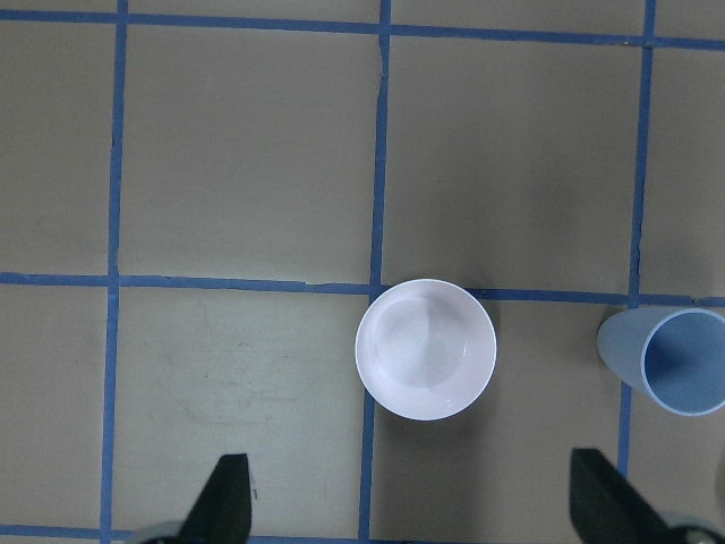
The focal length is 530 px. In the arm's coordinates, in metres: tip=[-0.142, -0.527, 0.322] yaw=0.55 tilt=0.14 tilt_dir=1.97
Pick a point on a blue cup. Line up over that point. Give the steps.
Blue cup: pixel (677, 364)
Where the gripper would land: (375, 344)
Gap right in the image ≈ 0.256 m
Gap up in the image ≈ -0.019 m
Image right, in the arm's axes = (cos(yaw), sin(yaw)) = (cos(0.55), sin(0.55)) = (0.853, 0.523)
Image up, in the arm's axes = (-sin(yaw), cos(yaw)) = (-0.523, 0.853)
Move = gap right × image right + gap up × image up = 0.256 × (0.853, 0.523) + (-0.019) × (-0.523, 0.853) = (0.228, 0.118) m
Target = tip + move = (-0.142, -0.527) + (0.228, 0.118) = (0.086, -0.409) m
Length of the move = √(0.228² + 0.118²) = 0.257 m
Lined up already (within 0.02 m)? 0.257 ≥ 0.02, so no
